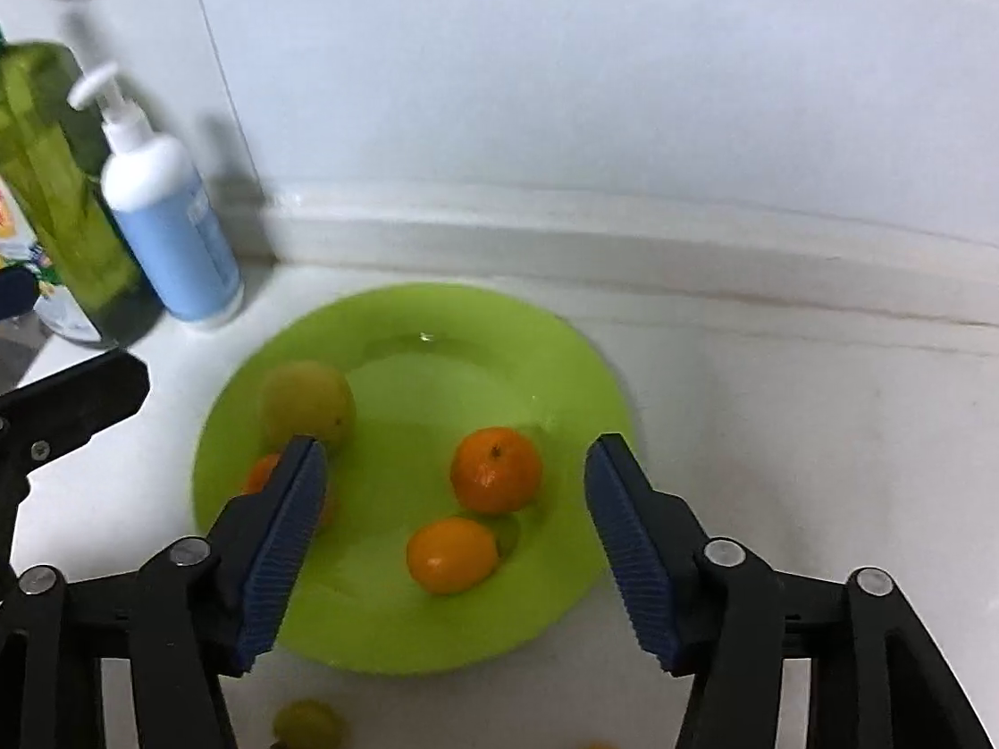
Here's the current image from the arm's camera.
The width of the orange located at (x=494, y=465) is 4.0 cm.
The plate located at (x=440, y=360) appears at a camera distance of 31.0 cm.
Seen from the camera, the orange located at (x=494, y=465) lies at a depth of 22.6 cm.
